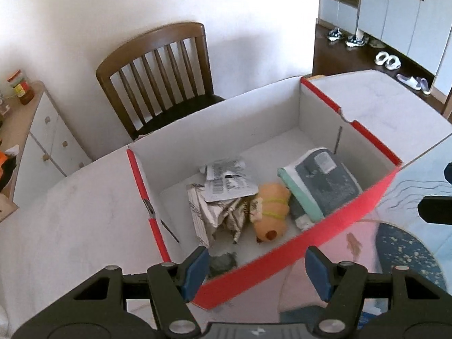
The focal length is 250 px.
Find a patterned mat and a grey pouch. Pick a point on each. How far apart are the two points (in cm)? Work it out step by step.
Patterned mat: at (404, 247), depth ≈ 30.9 cm
Grey pouch: at (328, 182), depth ≈ 32.2 cm
Offset in the image plane ≈ 14.9 cm
Depth offset = 32.2 - 30.9 = 1.3 cm
Distance = sqrt(offset in the image plane^2 + depth offset^2) = sqrt(14.9^2 + 1.3^2) = 15.0 cm
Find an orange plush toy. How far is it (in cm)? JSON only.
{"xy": [272, 216], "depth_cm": 30.4}
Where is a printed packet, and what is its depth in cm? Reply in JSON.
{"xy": [228, 183], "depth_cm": 33.5}
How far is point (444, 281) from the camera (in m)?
0.272
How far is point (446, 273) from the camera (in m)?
0.278
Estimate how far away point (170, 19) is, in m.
0.790
